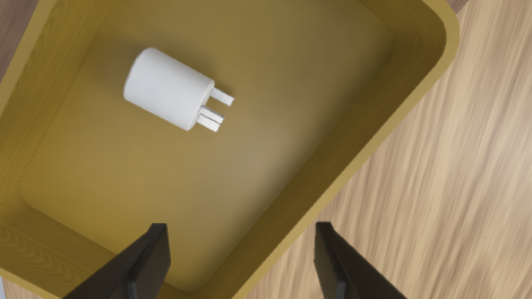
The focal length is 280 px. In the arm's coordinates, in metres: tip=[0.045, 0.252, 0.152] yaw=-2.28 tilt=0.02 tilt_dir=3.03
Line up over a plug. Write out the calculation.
Plug: at (173, 91)
Going straight down, the gripper lands at: (247, 156)
Gap right in the image: about -0.043 m
Gap up in the image: about 0.056 m
Image right, in the arm's axes = (cos(yaw), sin(yaw)) = (cos(-2.28), sin(-2.28)) = (-0.651, -0.759)
Image up, in the arm's axes = (-sin(yaw), cos(yaw)) = (0.759, -0.651)
Move = gap right * image right + gap up * image up = -0.043 * (-0.651, -0.759) + 0.056 * (0.759, -0.651) = (0.070, -0.004) m
Target = tip + move = (0.045, 0.252) + (0.070, -0.004) = (0.115, 0.248) m
Length of the move = sqrt(0.070^2 + (-0.004)^2) = 0.070 m
Lined up before the move (within 0.02 m)? 0.070 >= 0.02, so no
